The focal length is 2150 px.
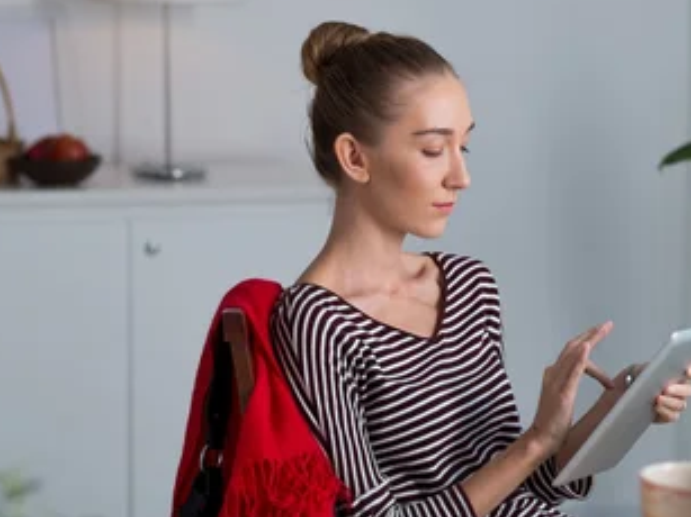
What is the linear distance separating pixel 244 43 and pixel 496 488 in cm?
219

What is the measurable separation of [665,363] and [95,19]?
7.82 ft

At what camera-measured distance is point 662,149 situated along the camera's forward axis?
471 cm

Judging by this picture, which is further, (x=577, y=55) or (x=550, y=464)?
(x=577, y=55)

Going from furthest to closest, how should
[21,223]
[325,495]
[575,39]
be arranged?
[575,39] → [21,223] → [325,495]

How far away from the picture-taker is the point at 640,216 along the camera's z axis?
471 cm

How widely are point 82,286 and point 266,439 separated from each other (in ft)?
5.56

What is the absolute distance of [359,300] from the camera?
2.58 m

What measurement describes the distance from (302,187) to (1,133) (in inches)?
25.2

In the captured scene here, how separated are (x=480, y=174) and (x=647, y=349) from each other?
21.5 inches

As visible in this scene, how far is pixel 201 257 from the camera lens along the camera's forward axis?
4.02 metres

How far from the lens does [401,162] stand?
2.58 m

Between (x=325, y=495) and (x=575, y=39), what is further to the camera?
(x=575, y=39)

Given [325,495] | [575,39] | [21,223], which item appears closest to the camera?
[325,495]

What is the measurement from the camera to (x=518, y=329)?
4.67 metres

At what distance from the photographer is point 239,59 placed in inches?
174

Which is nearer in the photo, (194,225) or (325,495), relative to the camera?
(325,495)

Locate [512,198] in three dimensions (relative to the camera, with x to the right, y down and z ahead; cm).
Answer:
(36, -13, 463)

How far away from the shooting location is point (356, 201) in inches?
103

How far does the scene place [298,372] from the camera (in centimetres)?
246

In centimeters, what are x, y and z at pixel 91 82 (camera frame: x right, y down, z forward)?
(-51, -36, 433)

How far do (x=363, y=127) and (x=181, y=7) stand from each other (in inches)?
72.9

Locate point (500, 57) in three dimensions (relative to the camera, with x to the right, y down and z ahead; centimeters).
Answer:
(33, -43, 459)
